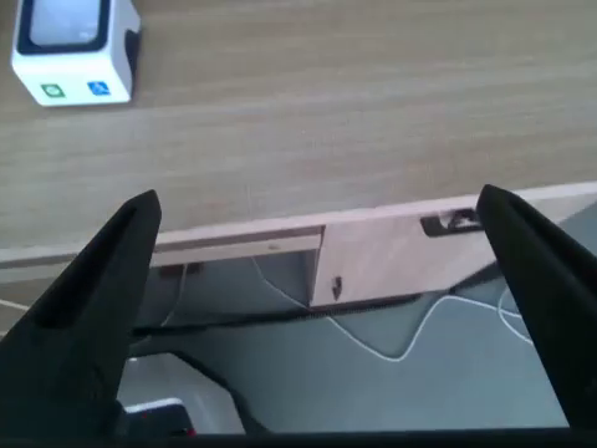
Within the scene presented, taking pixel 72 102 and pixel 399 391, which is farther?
pixel 399 391

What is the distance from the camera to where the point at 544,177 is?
38.7cm

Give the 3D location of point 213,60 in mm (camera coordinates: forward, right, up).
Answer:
(418, -89, 171)

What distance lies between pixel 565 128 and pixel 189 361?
89.6cm

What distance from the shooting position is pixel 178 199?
1.197 feet

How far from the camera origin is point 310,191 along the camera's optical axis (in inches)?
14.63

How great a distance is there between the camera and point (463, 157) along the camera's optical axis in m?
0.39

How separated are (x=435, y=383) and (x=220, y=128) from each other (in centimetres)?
88.3

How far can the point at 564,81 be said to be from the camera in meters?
0.42

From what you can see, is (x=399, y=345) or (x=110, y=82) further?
(x=399, y=345)

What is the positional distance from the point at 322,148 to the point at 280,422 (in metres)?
0.79

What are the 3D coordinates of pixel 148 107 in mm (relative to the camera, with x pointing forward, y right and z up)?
(396, -149, 116)

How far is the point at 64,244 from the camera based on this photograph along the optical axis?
0.35m

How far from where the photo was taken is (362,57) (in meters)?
0.42

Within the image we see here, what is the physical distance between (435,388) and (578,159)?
30.12 inches

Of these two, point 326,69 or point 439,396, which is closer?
point 326,69

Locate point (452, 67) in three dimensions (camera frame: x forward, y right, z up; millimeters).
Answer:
(421, 158, 161)

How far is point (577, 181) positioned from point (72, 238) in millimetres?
466

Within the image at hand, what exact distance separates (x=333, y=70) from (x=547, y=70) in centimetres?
22.2

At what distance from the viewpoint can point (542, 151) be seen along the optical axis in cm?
39.5

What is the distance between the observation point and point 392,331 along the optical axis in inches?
41.13
